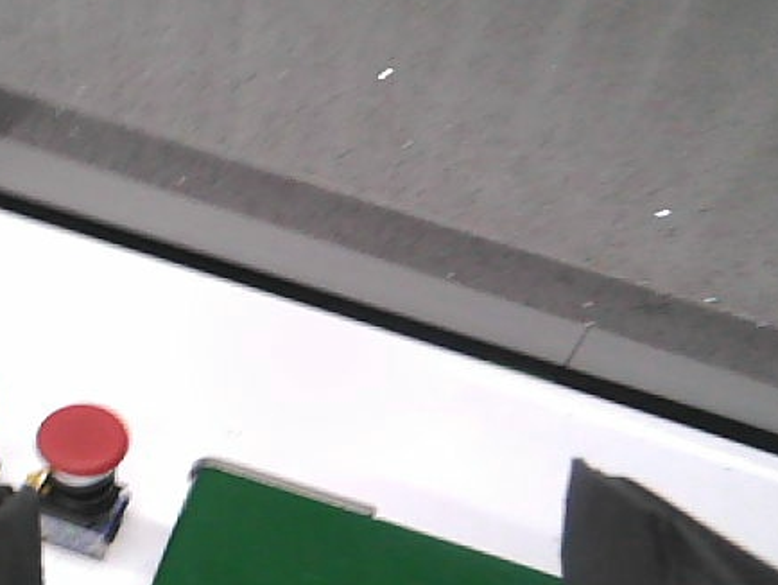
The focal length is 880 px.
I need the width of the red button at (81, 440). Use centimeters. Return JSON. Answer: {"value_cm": 4}
